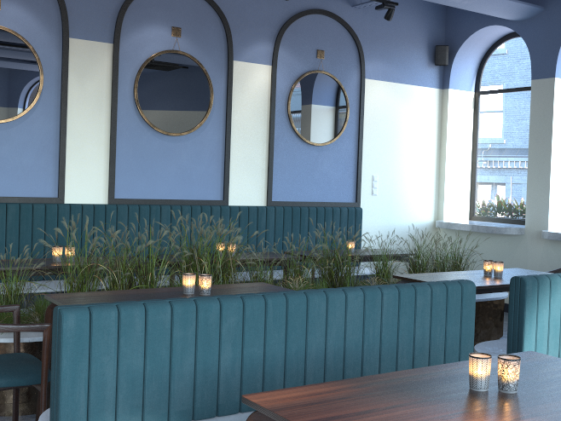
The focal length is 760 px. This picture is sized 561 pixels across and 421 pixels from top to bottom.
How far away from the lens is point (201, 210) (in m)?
7.77

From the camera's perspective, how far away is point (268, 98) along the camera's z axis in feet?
26.9

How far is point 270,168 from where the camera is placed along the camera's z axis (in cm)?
824

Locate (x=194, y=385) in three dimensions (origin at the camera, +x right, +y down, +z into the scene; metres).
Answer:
(-0.35, 0.72, 3.13)

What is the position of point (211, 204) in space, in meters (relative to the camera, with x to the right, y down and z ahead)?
(-0.71, -0.07, 7.89)

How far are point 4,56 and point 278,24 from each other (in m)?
2.92

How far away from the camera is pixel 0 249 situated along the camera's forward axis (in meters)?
6.73

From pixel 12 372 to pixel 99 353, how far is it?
1072 millimetres

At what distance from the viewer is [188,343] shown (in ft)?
10.1

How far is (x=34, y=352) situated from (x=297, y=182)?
174 inches

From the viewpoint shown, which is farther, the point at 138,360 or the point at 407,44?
the point at 407,44

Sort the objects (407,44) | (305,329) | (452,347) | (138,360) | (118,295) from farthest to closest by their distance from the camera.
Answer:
(407,44) → (118,295) → (452,347) → (305,329) → (138,360)

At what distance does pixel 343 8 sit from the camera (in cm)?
869

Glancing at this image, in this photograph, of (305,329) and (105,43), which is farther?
(105,43)

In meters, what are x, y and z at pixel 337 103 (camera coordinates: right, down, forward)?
(0.66, -1.24, 8.70)

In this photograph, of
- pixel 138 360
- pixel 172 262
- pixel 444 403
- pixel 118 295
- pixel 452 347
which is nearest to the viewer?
pixel 444 403

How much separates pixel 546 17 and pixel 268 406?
7.19 metres

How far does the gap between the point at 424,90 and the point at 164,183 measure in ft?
12.1

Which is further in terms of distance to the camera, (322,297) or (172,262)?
(172,262)

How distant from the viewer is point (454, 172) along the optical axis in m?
9.66

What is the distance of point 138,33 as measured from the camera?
7.37 m

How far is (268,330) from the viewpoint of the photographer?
330cm

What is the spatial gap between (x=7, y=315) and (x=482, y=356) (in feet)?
10.2
